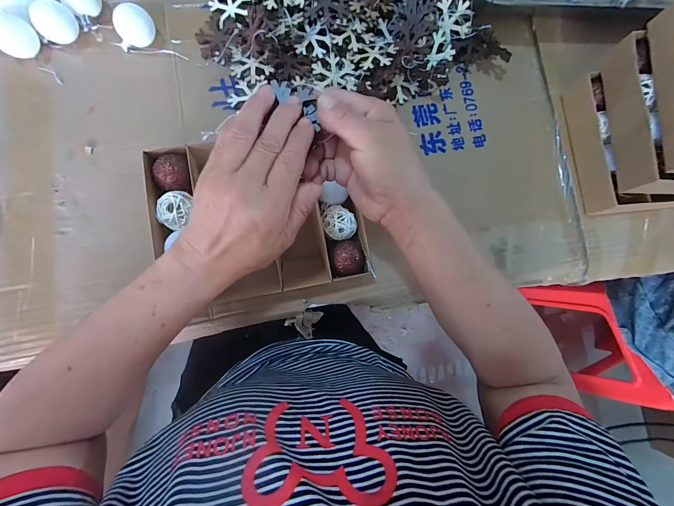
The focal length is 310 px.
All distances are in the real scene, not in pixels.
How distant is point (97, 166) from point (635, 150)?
0.58m

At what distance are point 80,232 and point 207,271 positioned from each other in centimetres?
20.6

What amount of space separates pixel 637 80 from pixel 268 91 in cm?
37.9

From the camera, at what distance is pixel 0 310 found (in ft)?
1.01

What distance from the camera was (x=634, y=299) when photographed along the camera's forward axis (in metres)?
0.65

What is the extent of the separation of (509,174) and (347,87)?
234mm

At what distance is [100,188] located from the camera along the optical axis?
337 mm

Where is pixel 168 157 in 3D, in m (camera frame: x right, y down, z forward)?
(-0.171, -0.097, 0.312)

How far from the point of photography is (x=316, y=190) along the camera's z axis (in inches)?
9.07

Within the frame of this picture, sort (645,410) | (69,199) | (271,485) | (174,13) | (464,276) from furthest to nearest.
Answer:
(645,410) > (174,13) > (69,199) > (464,276) > (271,485)

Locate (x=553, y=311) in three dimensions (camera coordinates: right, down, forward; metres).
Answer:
(0.788, 0.211, 1.122)

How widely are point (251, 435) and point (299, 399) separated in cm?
5.2

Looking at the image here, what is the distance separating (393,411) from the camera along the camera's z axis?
252mm

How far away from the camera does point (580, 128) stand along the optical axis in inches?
14.78

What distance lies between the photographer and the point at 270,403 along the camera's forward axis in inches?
10.09

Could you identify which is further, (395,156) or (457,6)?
(457,6)

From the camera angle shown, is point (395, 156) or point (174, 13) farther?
point (174, 13)

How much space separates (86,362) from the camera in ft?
0.73

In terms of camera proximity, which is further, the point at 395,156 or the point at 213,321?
the point at 213,321

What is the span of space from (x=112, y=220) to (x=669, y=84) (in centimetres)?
58.4

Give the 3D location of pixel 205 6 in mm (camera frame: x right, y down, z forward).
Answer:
(-156, -291, 366)

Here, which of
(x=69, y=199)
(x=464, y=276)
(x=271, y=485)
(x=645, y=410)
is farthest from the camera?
(x=645, y=410)

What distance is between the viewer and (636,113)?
32.3 centimetres
